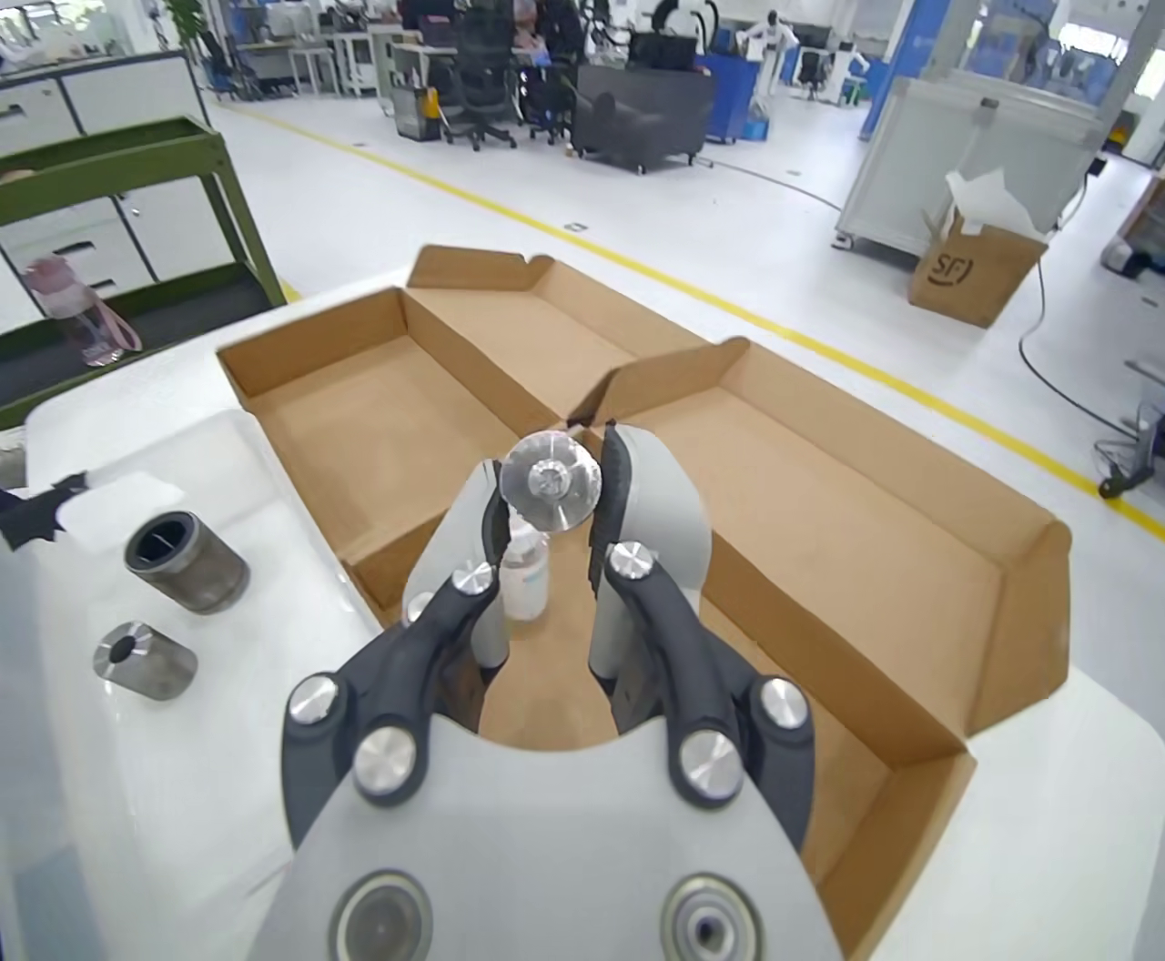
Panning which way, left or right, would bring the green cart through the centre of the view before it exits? Left.
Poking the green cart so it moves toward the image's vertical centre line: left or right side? Left.
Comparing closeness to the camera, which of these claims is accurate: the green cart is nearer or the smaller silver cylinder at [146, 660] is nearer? The smaller silver cylinder is nearer.
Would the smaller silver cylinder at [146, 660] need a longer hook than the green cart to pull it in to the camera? No.
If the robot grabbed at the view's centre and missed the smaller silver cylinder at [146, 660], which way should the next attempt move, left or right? Left.
